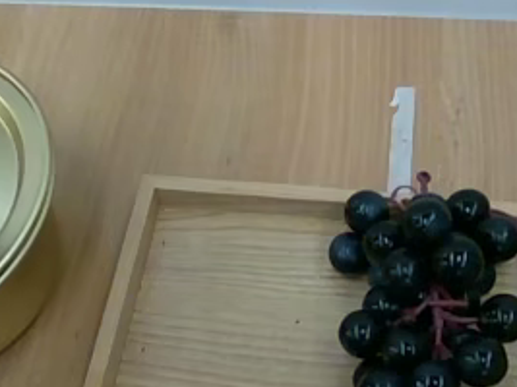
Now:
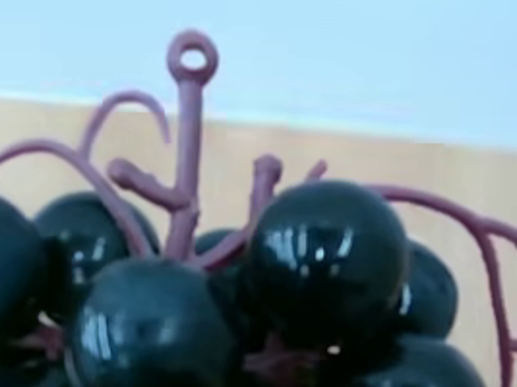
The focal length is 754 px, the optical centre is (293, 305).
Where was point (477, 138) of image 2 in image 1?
[454, 6]
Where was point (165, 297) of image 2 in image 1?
moved
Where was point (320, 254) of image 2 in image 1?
moved
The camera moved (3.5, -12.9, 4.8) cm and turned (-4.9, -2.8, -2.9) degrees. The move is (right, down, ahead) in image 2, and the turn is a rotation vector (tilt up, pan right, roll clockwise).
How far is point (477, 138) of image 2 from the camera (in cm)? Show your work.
Same point in image 1: (454, 6)
Lens distortion: small
Corrected for the turn = (454, 6) rotated by (4.9, 2.8, 2.9) degrees = (518, -66)
Parallax in y = -66 - 138 = -204 px
Pixels from centre = -66 - 305 = -371 px
Depth = (focal length * move down - pixels from centre * move ahead) / parallax = (754 * (-12.9) - (-371) * 4.8) / (-204) = (-9726.6 - (-1780.8)) / (-204) = -7945.8 / (-204) = 39.0 cm
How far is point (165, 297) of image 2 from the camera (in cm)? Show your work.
Same point in image 1: it moved, so can't triangulate
Estimated depth: about 9.4 cm
